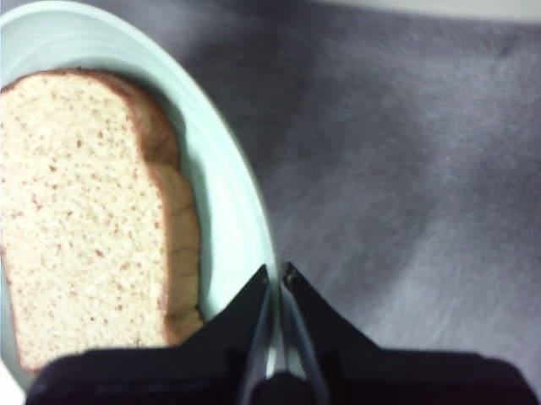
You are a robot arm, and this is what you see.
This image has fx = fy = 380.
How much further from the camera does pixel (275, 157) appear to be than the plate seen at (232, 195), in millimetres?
~74mm

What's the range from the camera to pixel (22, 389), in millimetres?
~189mm

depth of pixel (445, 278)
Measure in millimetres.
~183mm

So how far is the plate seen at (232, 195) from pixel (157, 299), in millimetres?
~52mm

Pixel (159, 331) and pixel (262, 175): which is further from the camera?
pixel (262, 175)

